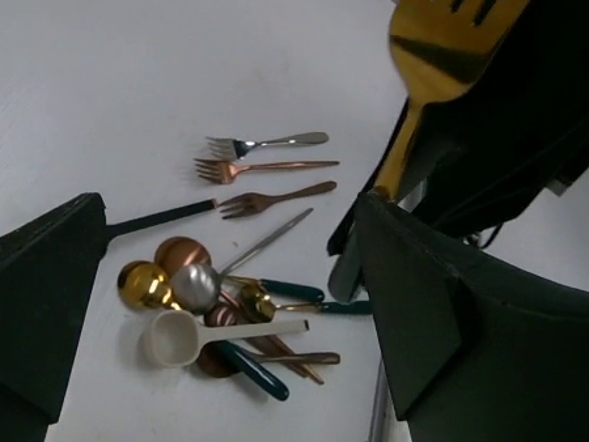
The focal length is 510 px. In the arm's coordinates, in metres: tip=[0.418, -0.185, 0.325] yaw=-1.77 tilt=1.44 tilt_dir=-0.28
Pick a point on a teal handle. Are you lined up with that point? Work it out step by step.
Teal handle: at (261, 375)
Going straight down, the gripper lands at: (31, 351)
Offset right in the image ~ 0.191 m
Offset up in the image ~ -0.008 m
Image right, in the arm's axes = (cos(yaw), sin(yaw)) = (cos(-1.77), sin(-1.77)) = (-0.198, -0.980)
Image up, in the arm's axes = (-sin(yaw), cos(yaw)) = (0.980, -0.198)
Move = offset right * image right + offset up * image up = 0.191 * (-0.198, -0.980) + (-0.008) * (0.980, -0.198) = (-0.046, -0.186) m
New position = tip + move = (0.418, -0.185) + (-0.046, -0.186) = (0.372, -0.371) m
Distance to move = sqrt((-0.046)**2 + (-0.186)**2) = 0.192 m
Lined up (within 0.02 m)? 0.192 >= 0.02, so no
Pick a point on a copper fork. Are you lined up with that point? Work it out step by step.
Copper fork: at (249, 204)
Going straight down, the gripper lands at: (31, 351)
Offset right in the image ~ 0.187 m
Offset up in the image ~ 0.158 m
Image right, in the arm's axes = (cos(yaw), sin(yaw)) = (cos(-1.77), sin(-1.77)) = (-0.198, -0.980)
Image up, in the arm's axes = (-sin(yaw), cos(yaw)) = (0.980, -0.198)
Move = offset right * image right + offset up * image up = 0.187 * (-0.198, -0.980) + 0.158 * (0.980, -0.198) = (0.118, -0.215) m
New position = tip + move = (0.418, -0.185) + (0.118, -0.215) = (0.536, -0.400) m
Distance to move = sqrt(0.118**2 + (-0.215)**2) = 0.245 m
Lined up (within 0.02 m)? 0.245 >= 0.02, so no
